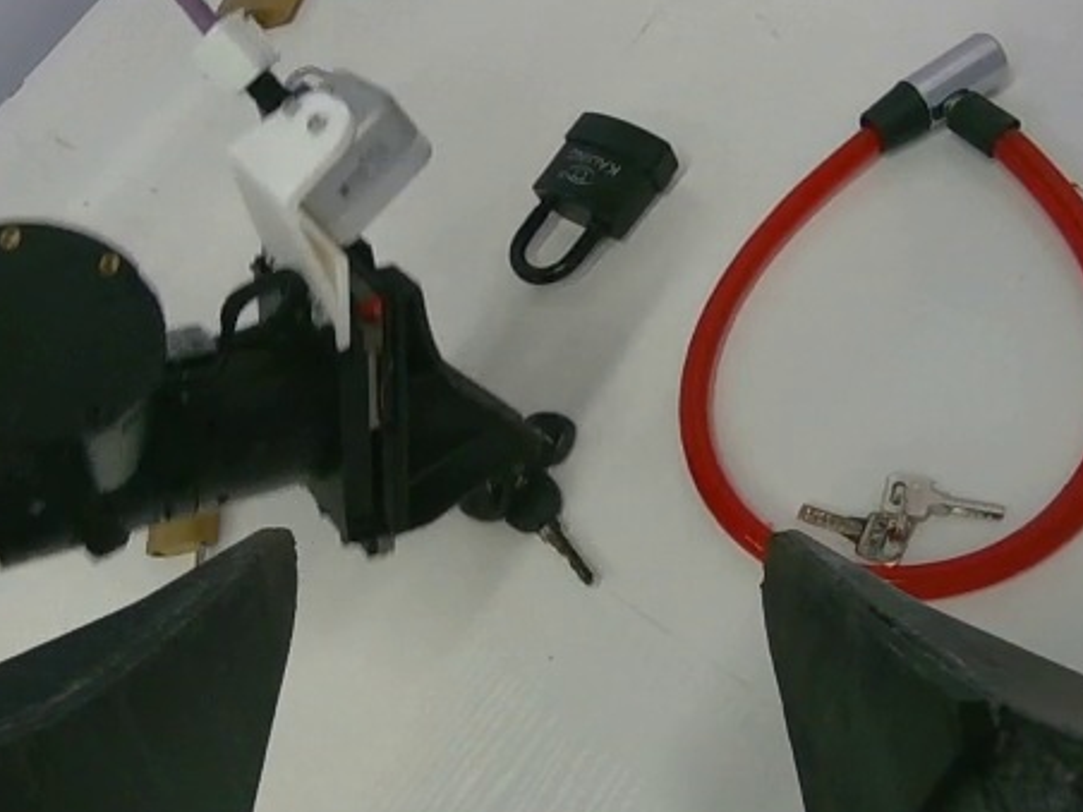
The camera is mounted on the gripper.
### Figure out the length of the black padlock seen at (602,176). (Unit: cm) Tell me briefly.
The estimate for the length of the black padlock seen at (602,176) is 8.7 cm.

